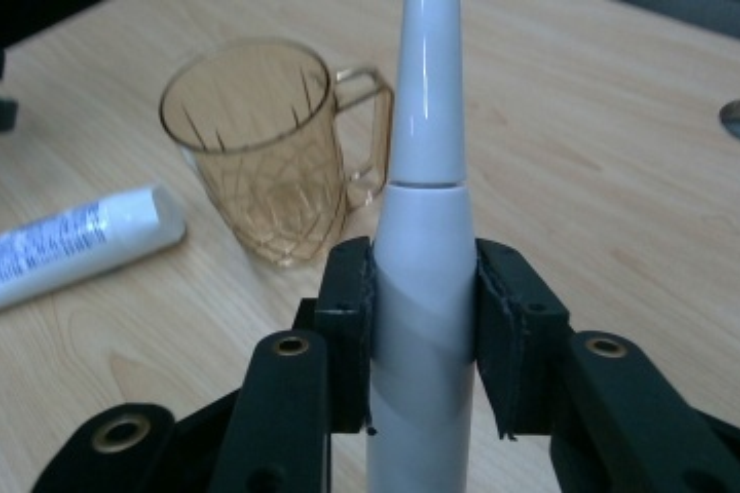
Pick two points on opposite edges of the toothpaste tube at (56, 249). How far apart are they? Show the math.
Physical span ~ 3.8 cm
Edges: (45, 219), (69, 283)
Span in the image = sqrt((69 - 45)**2 + (283 - 219)**2) = 68 px
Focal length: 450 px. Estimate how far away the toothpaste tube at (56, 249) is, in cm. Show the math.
Depth = focal length * physical span / span in the image = 450 * 3.8 / 68 = 25.1 cm
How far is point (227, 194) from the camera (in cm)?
20.0
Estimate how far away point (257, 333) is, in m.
0.241
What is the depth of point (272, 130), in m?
0.257
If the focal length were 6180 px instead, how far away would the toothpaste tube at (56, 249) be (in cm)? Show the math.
Depth = focal length * physical span / span in the image = 6180 * 3.8 / 68 = 345.4 cm
